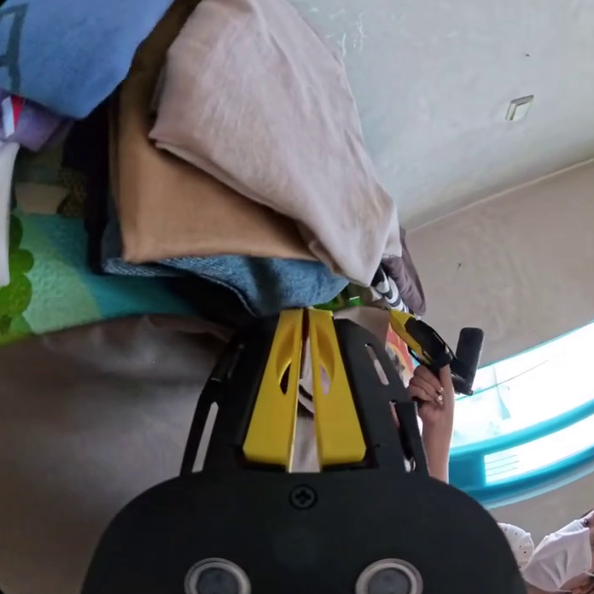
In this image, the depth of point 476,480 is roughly 143.1 centimeters.
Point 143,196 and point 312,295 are 15.1 centimeters apart.
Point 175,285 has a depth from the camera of 17.1 centimeters.
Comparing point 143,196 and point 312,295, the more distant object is point 312,295.
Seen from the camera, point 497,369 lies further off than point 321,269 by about 141.9 centimeters.
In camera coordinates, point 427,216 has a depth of 148.8 centimeters.
